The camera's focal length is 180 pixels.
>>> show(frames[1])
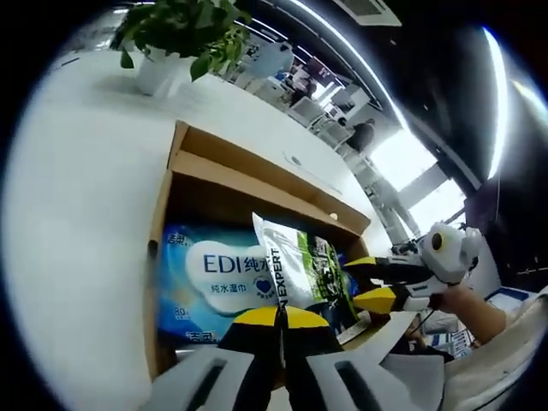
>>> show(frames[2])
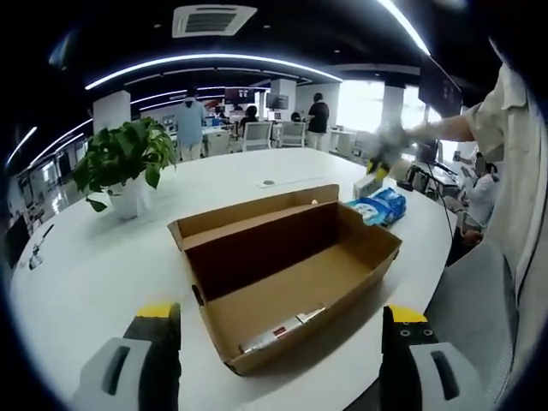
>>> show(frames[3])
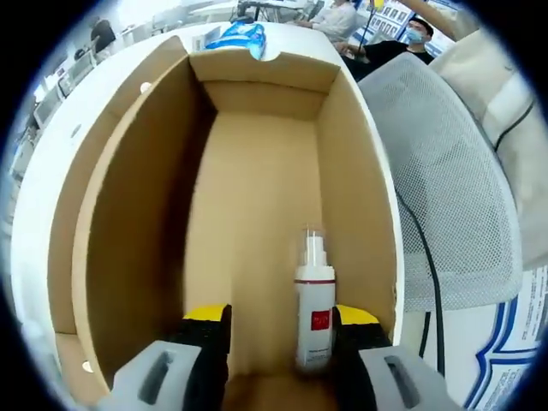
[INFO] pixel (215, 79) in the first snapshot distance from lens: 616mm.
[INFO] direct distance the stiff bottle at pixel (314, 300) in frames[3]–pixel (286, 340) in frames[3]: 53mm.
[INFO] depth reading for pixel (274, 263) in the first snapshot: 134mm.
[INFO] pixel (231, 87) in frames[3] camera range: 145mm.
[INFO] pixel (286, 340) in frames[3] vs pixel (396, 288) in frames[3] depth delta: 63mm.
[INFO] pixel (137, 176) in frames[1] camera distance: 177mm.
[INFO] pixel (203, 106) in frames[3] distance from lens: 160mm.
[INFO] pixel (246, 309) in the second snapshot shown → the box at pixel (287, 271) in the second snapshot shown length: 98mm.
